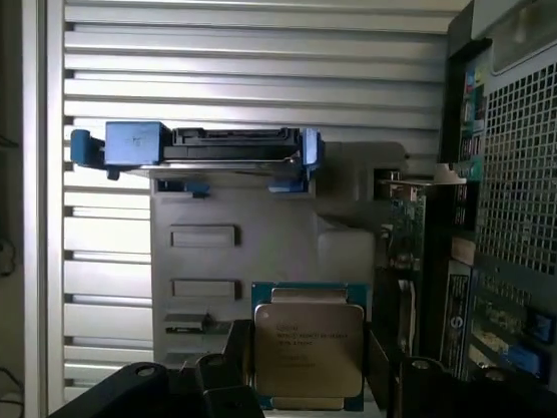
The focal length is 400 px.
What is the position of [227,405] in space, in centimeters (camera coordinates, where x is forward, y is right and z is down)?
(7.9, -1.0, 4.0)

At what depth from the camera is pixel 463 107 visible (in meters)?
0.314

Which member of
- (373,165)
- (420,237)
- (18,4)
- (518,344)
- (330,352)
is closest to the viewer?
(330,352)

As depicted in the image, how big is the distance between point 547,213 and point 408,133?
0.151 m

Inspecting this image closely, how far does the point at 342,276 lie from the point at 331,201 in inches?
5.57

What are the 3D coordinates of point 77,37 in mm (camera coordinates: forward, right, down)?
(342, -175, -149)

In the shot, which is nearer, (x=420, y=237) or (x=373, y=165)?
(x=420, y=237)

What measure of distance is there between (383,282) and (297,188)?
0.096 metres

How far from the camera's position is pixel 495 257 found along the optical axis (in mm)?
255

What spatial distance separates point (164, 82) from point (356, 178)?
18.4cm

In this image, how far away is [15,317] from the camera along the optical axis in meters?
1.195

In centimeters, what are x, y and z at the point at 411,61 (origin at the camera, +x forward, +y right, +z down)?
(33.6, 11.2, -12.4)

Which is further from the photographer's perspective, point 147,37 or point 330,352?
point 147,37

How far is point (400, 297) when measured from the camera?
269 mm

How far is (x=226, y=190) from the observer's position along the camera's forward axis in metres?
0.337

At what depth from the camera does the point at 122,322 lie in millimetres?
351

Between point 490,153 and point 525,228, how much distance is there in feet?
0.218

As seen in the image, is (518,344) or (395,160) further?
(395,160)

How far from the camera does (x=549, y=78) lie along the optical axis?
0.701 feet

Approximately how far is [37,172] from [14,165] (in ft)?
3.258

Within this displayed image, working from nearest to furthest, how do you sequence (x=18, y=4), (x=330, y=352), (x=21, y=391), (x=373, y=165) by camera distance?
(x=330, y=352)
(x=373, y=165)
(x=18, y=4)
(x=21, y=391)

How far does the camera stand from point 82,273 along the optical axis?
0.351 metres

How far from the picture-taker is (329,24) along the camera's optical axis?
0.337m
